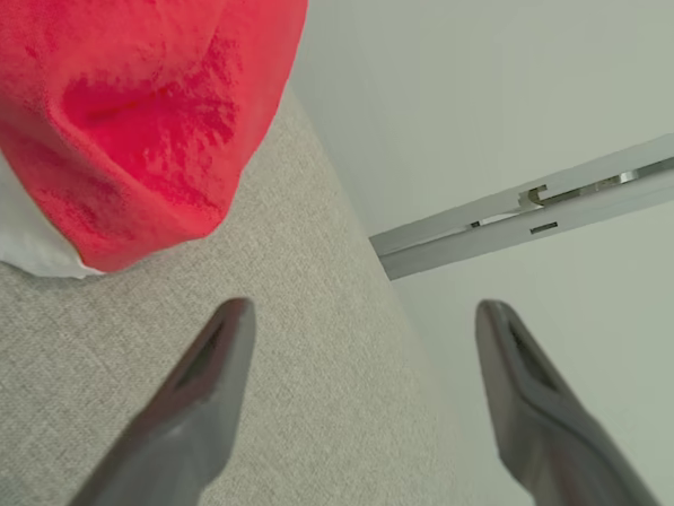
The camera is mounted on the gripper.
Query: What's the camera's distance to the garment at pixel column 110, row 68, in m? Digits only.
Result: 0.141
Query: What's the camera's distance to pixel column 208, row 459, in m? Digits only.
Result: 0.082
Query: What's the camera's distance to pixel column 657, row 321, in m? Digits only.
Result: 0.727
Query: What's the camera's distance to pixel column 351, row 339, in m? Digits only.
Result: 0.351
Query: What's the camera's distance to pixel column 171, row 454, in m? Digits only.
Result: 0.073
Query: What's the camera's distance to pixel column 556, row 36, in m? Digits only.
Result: 0.613
